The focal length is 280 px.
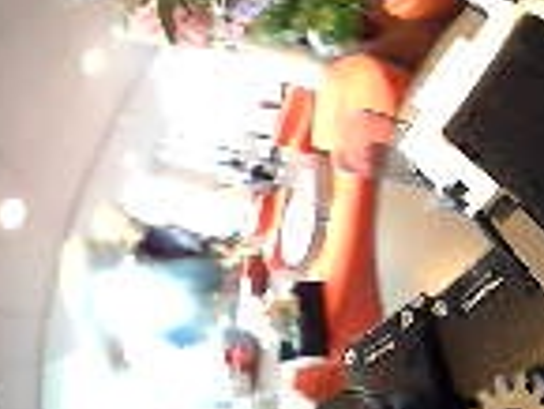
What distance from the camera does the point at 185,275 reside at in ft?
1.340

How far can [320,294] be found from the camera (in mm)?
1376

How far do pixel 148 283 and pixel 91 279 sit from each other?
13.5 centimetres

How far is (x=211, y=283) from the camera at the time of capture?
414 millimetres

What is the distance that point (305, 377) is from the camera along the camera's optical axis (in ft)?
5.237

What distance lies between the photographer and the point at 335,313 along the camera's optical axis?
48.77 inches

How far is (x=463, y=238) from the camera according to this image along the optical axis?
0.463 meters

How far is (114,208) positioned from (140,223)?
6.2cm

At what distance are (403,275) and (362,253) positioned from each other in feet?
1.870

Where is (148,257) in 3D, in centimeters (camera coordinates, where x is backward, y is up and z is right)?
(-42.0, -8.3, -18.3)

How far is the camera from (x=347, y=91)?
2110mm

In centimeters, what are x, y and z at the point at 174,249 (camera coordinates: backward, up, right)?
(-42.6, -7.0, -14.4)

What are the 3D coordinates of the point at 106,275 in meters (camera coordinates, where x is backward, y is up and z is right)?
(-0.474, -0.134, -0.287)

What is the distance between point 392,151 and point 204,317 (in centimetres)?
37.2

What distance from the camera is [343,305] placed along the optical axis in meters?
1.229

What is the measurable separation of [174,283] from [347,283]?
951 millimetres

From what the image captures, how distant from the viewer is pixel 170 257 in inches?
16.48

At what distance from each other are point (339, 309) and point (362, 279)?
16.7cm
